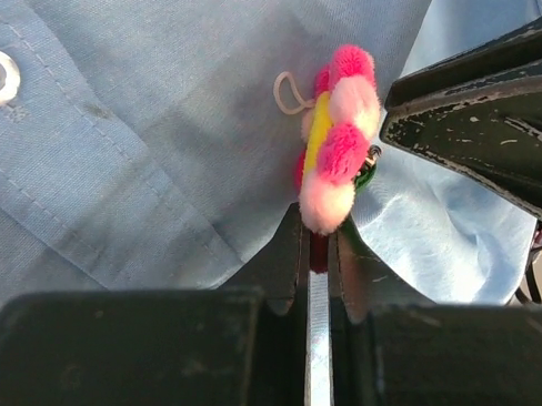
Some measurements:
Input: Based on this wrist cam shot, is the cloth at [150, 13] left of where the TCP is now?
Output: yes
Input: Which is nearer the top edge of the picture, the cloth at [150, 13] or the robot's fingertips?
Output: the cloth at [150, 13]
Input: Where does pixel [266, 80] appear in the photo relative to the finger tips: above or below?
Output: above
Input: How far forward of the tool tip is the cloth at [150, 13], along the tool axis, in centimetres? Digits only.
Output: 0.8
